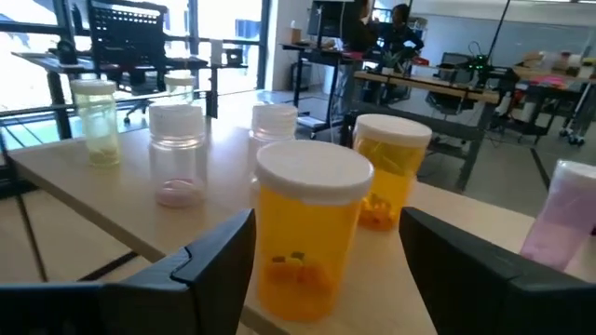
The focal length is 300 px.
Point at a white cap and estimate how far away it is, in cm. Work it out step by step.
Location: (315, 171)
Endpoints: (257, 164), (371, 180)
Size in the image = √((371 - 257)² + (180 - 164)²) = 115 px
Physical size ≈ 4.0 cm
Depth = focal length × physical size / size in the image = 300 × 4.0 / 115 = 10.4 cm
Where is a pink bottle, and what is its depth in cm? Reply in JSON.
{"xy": [563, 224], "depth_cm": 17.0}
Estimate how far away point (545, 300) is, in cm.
5.1
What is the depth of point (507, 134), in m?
4.252
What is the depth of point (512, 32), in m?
3.398
